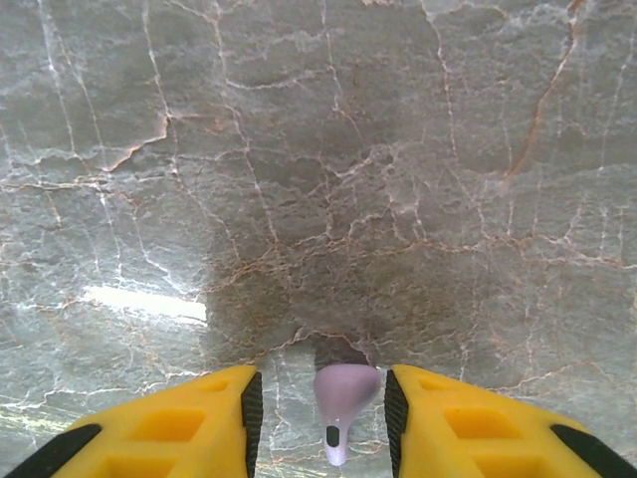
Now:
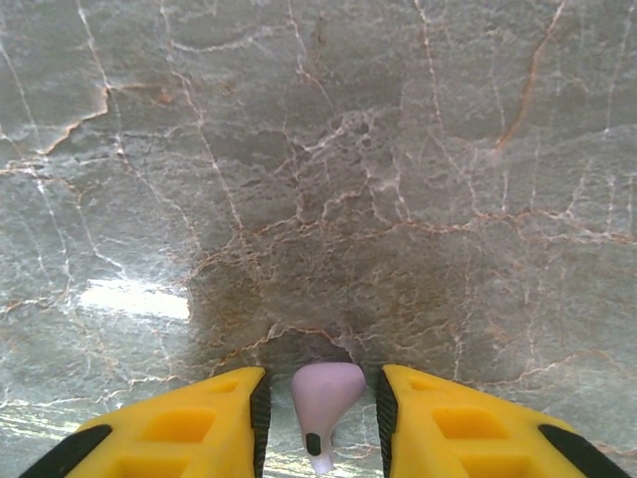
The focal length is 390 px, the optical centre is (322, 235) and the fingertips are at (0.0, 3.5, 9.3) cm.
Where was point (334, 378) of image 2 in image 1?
[352, 379]
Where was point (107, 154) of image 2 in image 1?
[163, 173]
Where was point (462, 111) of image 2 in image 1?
[475, 147]
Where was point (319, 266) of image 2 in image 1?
[344, 278]
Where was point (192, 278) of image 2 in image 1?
[230, 284]
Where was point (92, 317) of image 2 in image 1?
[138, 315]
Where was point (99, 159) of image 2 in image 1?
[155, 177]
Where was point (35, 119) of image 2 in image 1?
[103, 141]
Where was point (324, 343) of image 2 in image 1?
[344, 346]
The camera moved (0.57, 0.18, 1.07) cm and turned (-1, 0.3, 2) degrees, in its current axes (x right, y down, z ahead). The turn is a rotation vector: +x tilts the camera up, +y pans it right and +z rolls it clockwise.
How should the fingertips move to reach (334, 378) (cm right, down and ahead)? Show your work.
In image 1: (352, 379)
Lens distortion: small
With the camera's turn undone = (352, 379) rotated by (1, -0.3, -2) degrees = (355, 370)
Shift in x = 355 - 334 = 21 px
Pixels from centre = 355 - 322 = 33 px
Depth = (focal length * move right - pixels from centre * move ahead) / shift = (390 * 0.57 - 33 * 1.07) / 21 = (222.3 - 35.31) / 21 = 186.99 / 21 = 8.9 cm
Right of the camera = (x - centre x) * depth / focal length = (334 - 322) * 8.9 / 390 = 0.3 cm
Down from the camera = (y - centre y) * depth / focal length = (378 - 235) * 8.9 / 390 = 3.3 cm
Offset = (right, down, depth) - fingertips = (0.3, 3.3, 8.9) - (0.0, 3.5, 9.3) = (0.3, -0.2, -0.4) cm
Between the fingers? yes
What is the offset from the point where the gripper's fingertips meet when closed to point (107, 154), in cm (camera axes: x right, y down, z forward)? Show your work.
In image 1: (163, 173)
Lens distortion: small
With the camera's turn undone = (163, 173) rotated by (1, -0.3, -2) degrees = (158, 172)
Shift in x = 158 - 107 = 51 px
Pixels from centre = 158 - 322 = -164 px
Depth = (focal length * move right - pixels from centre * move ahead) / shift = (390 * 0.57 - (-164) * 1.07) / 51 = (222.3 - (-175.48)) / 51 = 397.78 / 51 = 7.8 cm
Right of the camera = (x - centre x) * depth / focal length = (107 - 322) * 7.8 / 390 = -4.3 cm
Down from the camera = (y - centre y) * depth / focal length = (154 - 235) * 7.8 / 390 = -1.6 cm
Offset = (right, down, depth) - fingertips = (-4.3, -1.6, 7.8) - (0.0, 3.5, 9.3) = (-4.3, -5.1, -1.5) cm
Between the fingers? no
